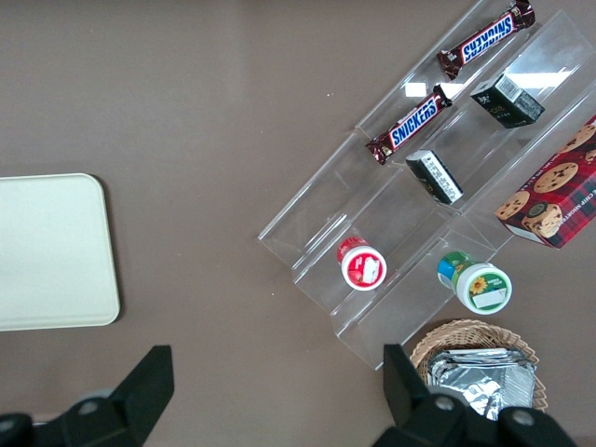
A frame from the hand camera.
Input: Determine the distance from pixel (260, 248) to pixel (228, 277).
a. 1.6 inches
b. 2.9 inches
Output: b
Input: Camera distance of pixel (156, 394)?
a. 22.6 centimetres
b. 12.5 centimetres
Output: b
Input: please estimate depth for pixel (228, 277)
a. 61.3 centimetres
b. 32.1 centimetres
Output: a
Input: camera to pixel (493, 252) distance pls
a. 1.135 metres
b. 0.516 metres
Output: b
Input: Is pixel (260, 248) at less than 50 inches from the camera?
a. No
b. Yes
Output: b
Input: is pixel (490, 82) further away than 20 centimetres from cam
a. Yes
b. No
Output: a
